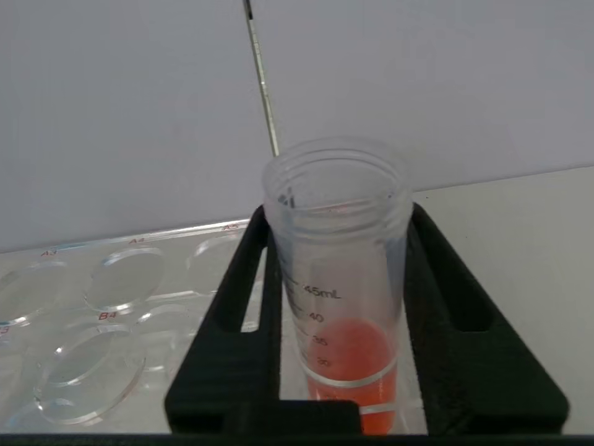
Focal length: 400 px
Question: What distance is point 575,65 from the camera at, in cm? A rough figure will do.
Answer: 24 cm

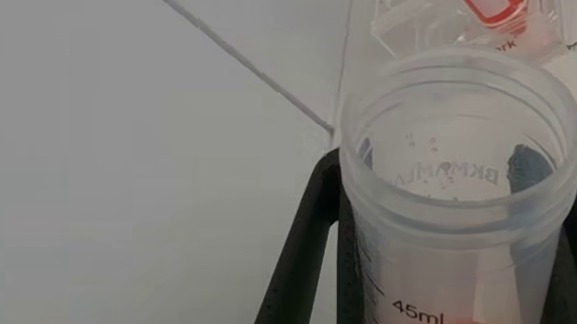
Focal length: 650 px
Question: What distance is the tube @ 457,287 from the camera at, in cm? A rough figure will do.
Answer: 9 cm

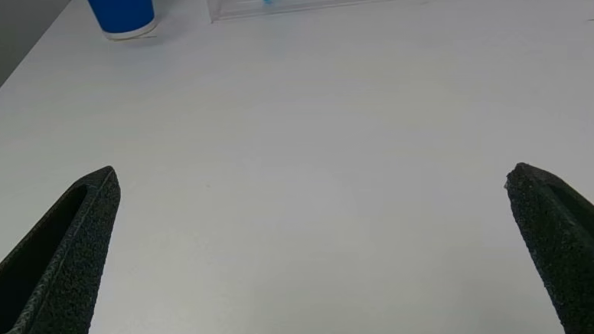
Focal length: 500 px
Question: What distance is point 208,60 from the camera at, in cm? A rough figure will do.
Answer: 46 cm

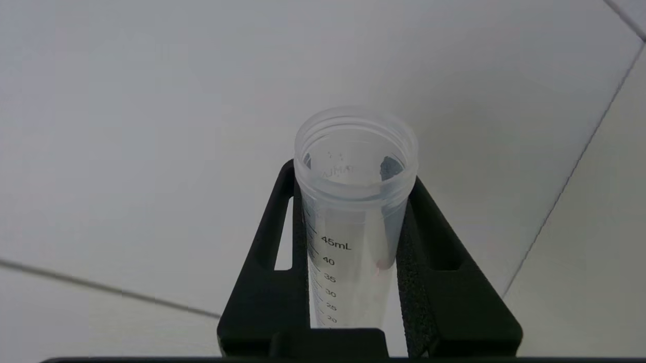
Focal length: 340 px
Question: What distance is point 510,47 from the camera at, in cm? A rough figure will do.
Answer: 31 cm

